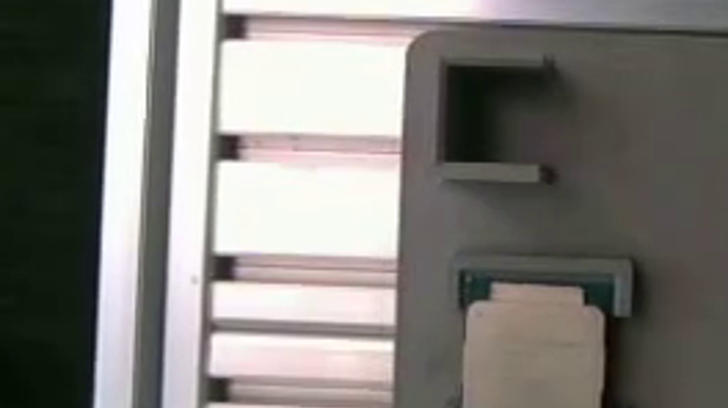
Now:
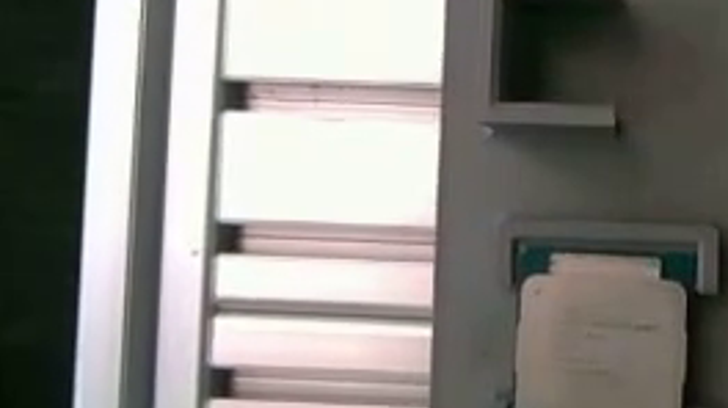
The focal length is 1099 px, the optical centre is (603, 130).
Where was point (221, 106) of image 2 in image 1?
[216, 156]
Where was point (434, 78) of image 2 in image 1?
[396, 133]
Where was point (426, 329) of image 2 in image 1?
[389, 345]
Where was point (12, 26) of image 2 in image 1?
[19, 34]
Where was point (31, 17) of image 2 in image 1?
[38, 26]
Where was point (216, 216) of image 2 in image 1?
[212, 249]
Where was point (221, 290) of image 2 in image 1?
[218, 312]
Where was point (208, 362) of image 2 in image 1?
[207, 373]
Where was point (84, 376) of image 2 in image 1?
[102, 384]
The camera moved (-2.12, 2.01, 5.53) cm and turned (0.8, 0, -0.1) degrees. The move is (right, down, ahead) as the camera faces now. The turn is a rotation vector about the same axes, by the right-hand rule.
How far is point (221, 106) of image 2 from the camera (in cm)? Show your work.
Match in image 1: (216, 156)
Lens distortion: small
With the camera's turn undone = (216, 156) rotated by (-0.8, 0, 0.1) degrees = (216, 171)
Shift in y = 171 - 106 = 65 px
Pixels from centre = 171 - 130 = 41 px
Depth = (focal length * move down - pixels from centre * move ahead) / shift = (1099 * 2.01 - 41 * 5.53) / 65 = (2208.99 - 226.73) / 65 = 1982.26 / 65 = 30.5 cm
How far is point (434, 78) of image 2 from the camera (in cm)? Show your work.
Match in image 1: (396, 133)
Lens distortion: small
With the camera's turn undone = (396, 133) rotated by (-0.8, 0, 0.1) degrees = (396, 148)
Shift in y = 148 - 78 = 70 px
Pixels from centre = 148 - 130 = 18 px
Depth = (focal length * move down - pixels from centre * move ahead) / shift = (1099 * 2.01 - 18 * 5.53) / 70 = (2208.99 - 99.54) / 70 = 2109.45 / 70 = 30.1 cm
